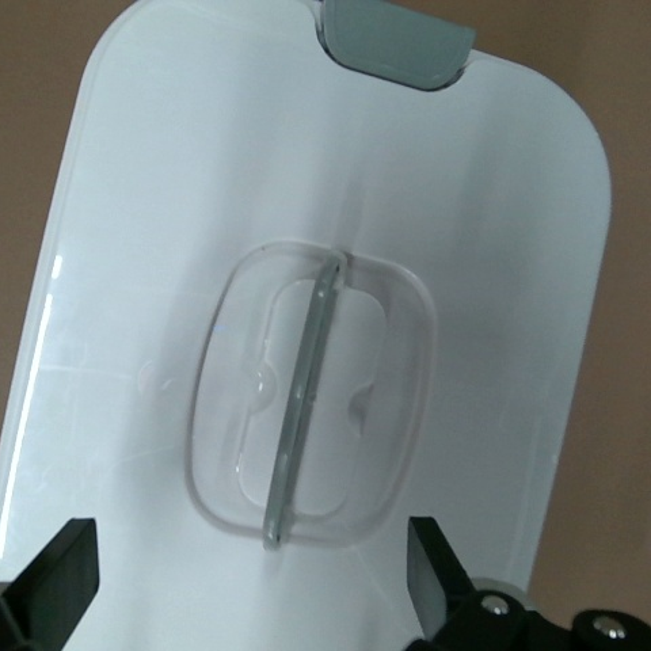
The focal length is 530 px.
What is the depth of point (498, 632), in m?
0.097
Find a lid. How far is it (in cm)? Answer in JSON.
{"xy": [159, 204], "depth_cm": 20.5}
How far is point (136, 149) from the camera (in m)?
0.203
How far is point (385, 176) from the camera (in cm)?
21.6
